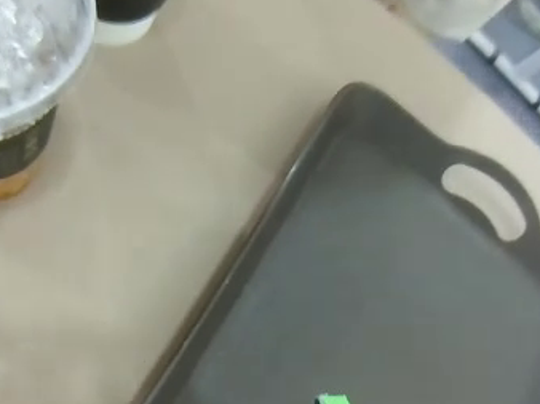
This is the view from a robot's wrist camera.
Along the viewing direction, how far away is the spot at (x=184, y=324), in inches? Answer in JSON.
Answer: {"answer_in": 13}
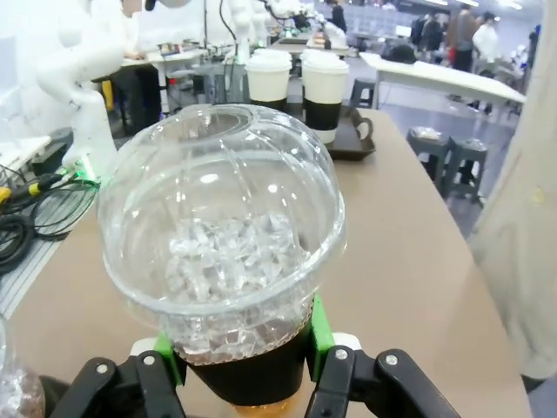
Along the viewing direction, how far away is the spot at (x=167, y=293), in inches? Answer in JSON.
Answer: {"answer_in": 3}
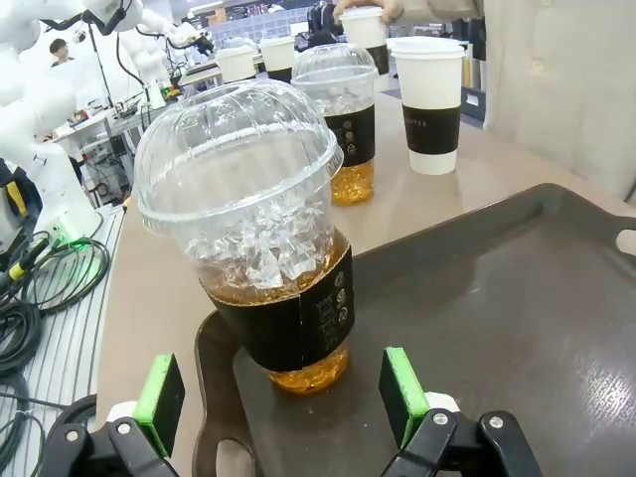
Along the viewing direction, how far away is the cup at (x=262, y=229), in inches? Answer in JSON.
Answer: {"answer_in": 5}
